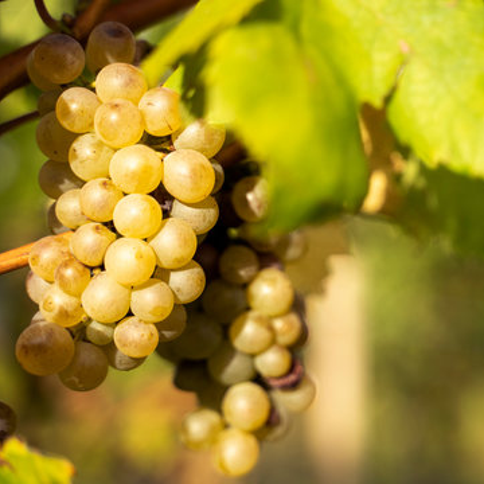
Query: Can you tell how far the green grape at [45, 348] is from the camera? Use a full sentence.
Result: The distance between the lens and the green grape at [45, 348] is 0.272 m.
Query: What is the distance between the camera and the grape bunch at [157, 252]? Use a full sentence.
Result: The estimated depth of the grape bunch at [157, 252] from the camera is 0.278 m.
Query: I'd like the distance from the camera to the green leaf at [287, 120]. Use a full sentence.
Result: From the viewpoint of this photo, the green leaf at [287, 120] is 0.223 m away.
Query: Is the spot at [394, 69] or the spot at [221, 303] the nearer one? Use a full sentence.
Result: Of the spot at [394, 69] and the spot at [221, 303], nearest the camera position is the spot at [394, 69].
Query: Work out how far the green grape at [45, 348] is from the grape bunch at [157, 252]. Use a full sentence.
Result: The segment joining the green grape at [45, 348] and the grape bunch at [157, 252] has a length of 0.039 m.
